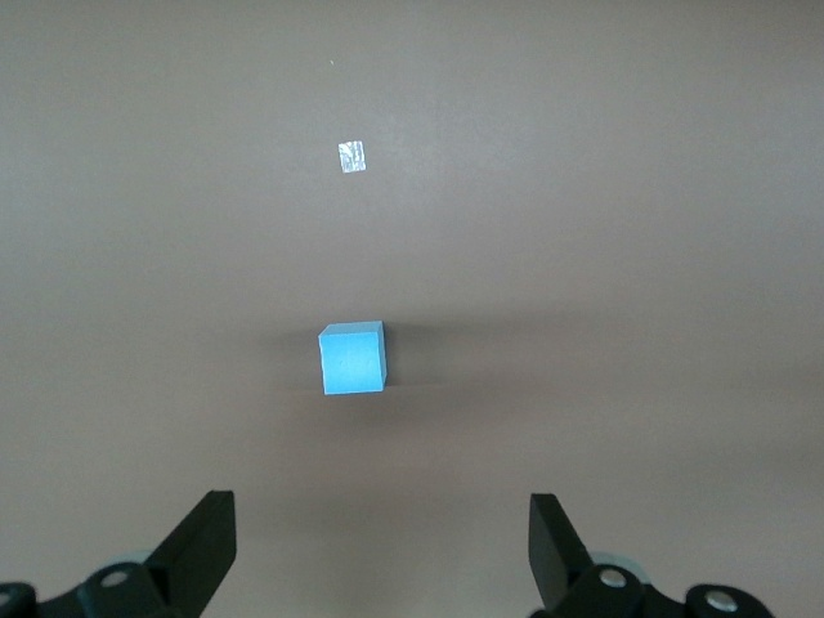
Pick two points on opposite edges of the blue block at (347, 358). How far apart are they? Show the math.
Actual span ≈ 6.2 cm
Edges: (321, 360), (385, 356)
Span in the image = √((385 − 321)² + (360 − 356)²) = 64 px
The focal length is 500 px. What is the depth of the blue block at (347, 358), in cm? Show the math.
Depth = focal length × actual span ÷ span in the image = 500 × 6.2 ÷ 64 = 48.4 cm
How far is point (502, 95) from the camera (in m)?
0.50
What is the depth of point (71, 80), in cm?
49.4
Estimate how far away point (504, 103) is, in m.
0.50
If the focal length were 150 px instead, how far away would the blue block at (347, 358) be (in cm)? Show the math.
Depth = focal length × actual span ÷ span in the image = 150 × 6.2 ÷ 64 = 14.5 cm
